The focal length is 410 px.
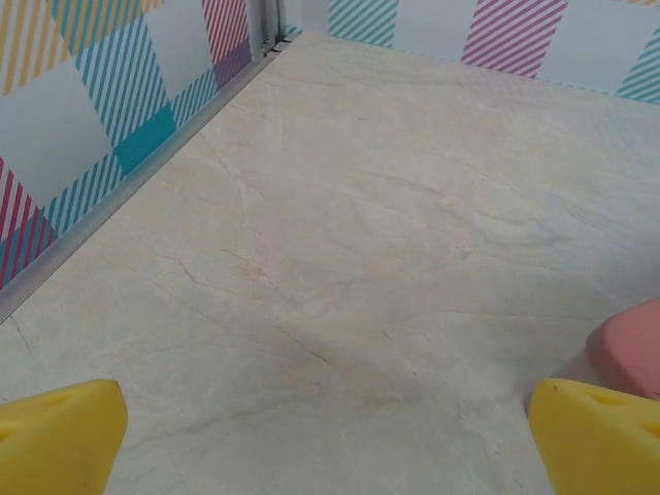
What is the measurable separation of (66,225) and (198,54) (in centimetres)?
23.4

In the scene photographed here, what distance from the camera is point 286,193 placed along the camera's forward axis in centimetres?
32.4

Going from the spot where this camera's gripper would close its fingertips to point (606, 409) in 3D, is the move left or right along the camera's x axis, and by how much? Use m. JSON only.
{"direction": "right", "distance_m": 0.051}

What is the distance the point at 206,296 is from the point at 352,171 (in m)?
0.160

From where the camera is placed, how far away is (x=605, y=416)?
0.071m

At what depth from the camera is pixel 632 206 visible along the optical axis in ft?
1.063

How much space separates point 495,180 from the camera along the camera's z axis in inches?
13.37

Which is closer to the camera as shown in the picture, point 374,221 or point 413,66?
point 374,221

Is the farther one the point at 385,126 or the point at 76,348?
the point at 385,126

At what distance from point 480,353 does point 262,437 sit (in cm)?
13.5

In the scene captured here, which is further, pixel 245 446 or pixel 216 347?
pixel 216 347

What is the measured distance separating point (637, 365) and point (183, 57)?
0.455 m

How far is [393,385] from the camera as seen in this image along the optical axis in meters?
0.229

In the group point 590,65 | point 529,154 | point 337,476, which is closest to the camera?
point 337,476

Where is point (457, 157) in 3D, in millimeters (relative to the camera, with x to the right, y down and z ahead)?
(118, -81, 358)

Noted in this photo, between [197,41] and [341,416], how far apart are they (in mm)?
413

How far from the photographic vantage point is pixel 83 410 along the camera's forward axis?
0.079 m

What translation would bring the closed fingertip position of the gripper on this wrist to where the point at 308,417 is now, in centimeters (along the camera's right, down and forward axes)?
(-0.9, 5.5, 12.4)

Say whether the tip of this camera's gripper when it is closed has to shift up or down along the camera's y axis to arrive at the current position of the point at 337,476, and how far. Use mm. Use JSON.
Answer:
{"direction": "down", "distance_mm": 78}

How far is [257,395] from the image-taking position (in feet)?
0.732

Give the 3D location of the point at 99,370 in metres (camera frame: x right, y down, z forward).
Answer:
(-0.128, 0.070, 0.229)

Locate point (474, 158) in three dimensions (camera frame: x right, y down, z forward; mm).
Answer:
(134, -80, 358)

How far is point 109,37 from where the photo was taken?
13.17 inches

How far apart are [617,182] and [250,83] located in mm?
360

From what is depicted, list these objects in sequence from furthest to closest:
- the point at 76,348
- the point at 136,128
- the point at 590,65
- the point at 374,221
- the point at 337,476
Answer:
1. the point at 590,65
2. the point at 136,128
3. the point at 374,221
4. the point at 76,348
5. the point at 337,476

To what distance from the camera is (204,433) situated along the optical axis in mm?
210

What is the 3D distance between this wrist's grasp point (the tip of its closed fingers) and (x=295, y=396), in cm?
13.9
